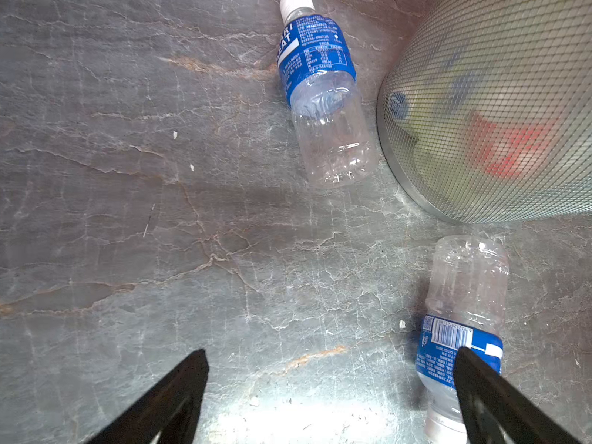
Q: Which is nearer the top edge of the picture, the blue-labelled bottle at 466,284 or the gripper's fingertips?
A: The blue-labelled bottle at 466,284 is closer to the top edge than the gripper's fingertips.
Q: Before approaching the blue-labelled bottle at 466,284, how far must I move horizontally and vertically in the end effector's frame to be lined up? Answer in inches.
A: The gripper should go 4.5in right and 2.1in down.
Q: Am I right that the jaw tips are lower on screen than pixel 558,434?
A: No.
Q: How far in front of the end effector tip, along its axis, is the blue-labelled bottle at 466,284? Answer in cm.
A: 10.2cm more.
